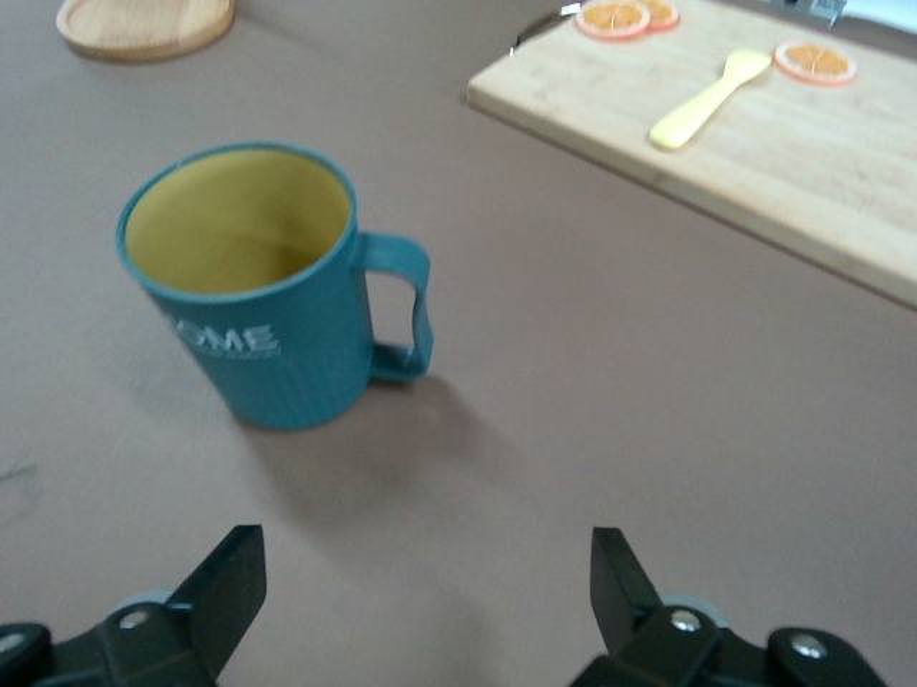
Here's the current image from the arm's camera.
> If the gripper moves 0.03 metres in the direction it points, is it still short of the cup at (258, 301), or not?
no
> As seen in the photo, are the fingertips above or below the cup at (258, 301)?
below
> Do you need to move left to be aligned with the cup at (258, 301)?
yes
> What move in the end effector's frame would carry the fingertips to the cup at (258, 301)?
left: 0.055 metres; up: 0.076 metres; forward: 0.019 metres
